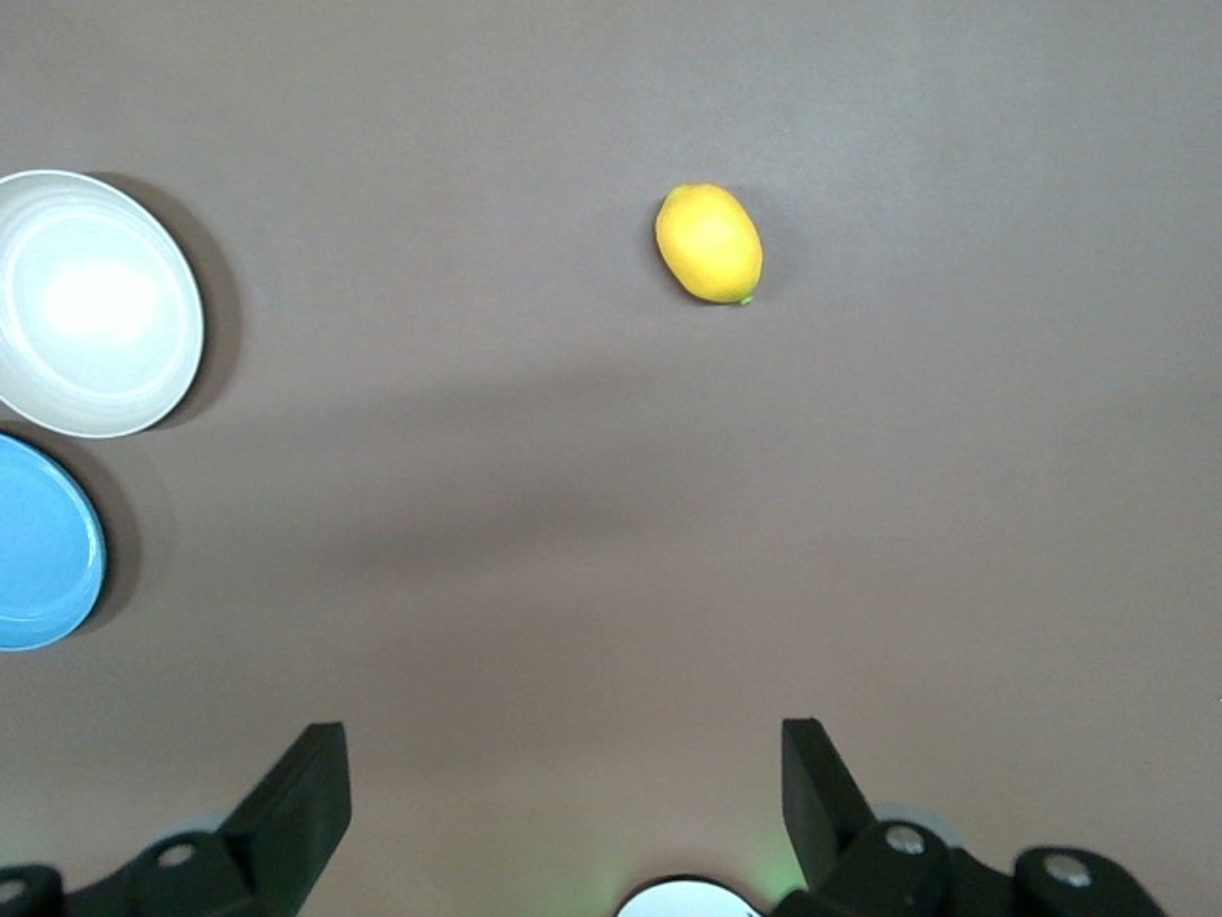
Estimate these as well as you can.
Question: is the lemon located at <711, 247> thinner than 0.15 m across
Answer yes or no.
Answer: yes

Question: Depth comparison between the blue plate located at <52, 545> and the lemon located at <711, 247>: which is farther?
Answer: the blue plate

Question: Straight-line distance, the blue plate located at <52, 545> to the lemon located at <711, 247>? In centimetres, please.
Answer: 58.8 cm

